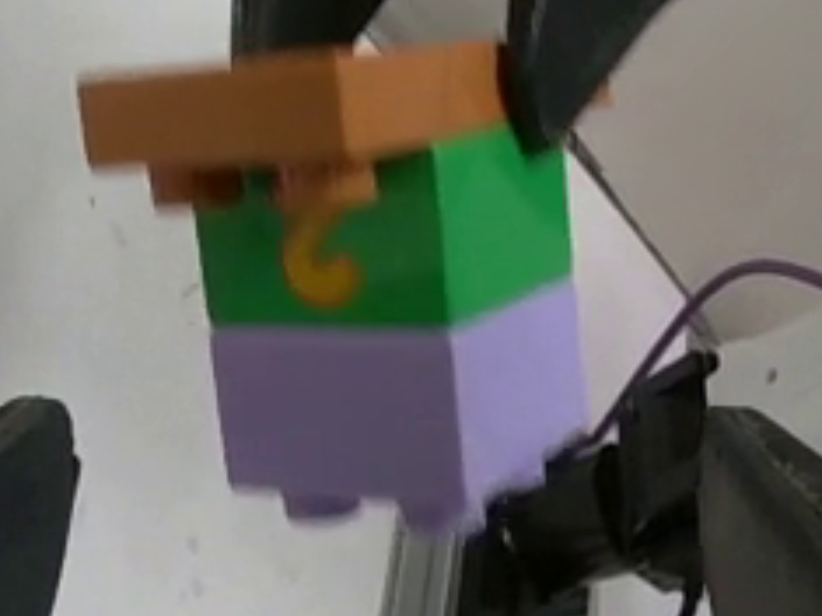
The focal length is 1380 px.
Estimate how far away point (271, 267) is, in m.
0.147
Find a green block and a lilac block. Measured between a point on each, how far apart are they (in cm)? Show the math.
Green block: pixel (463, 232), depth ≈ 14.1 cm
Lilac block: pixel (431, 421), depth ≈ 14.3 cm
Gap across the image ≈ 2.0 cm
Depth gap = 14.3 − 14.1 = 0.2 cm
Distance = √(gap across the image² + depth gap²) = √(2.0² + 0.2²) = 2.0 cm
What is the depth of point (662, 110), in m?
0.872
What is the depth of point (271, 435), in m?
0.153
